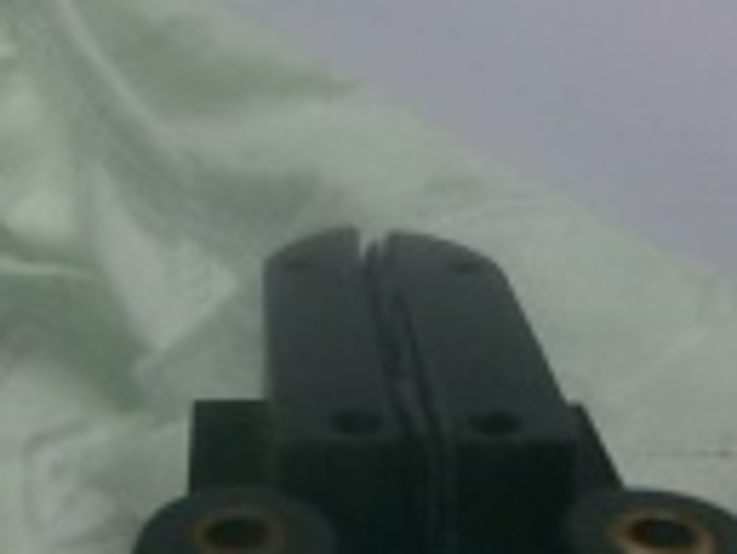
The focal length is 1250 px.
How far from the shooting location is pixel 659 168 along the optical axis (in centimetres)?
19.3

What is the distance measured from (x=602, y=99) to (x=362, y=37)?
0.141 ft

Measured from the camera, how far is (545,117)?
201 millimetres

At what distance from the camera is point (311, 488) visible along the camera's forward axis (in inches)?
3.16

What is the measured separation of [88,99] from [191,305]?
0.125 feet

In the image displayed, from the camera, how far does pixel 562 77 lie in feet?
0.679

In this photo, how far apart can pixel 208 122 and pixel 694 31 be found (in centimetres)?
8.7

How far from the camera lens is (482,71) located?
0.209 m

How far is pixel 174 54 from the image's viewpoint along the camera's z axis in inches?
7.28

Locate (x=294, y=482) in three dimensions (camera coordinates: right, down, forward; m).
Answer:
(-0.005, 0.013, 0.080)

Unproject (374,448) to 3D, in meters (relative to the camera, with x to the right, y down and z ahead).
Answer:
(0.000, 0.011, 0.081)

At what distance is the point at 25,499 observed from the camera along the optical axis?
0.538ft

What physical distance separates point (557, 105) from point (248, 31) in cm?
5.2

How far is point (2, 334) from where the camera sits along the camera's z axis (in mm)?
179

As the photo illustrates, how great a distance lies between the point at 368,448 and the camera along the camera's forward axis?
0.081 metres

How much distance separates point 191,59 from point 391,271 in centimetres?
9.0

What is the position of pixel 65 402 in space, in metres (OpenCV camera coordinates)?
(-0.043, 0.018, 0.172)

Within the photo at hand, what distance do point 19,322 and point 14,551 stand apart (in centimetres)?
3.5
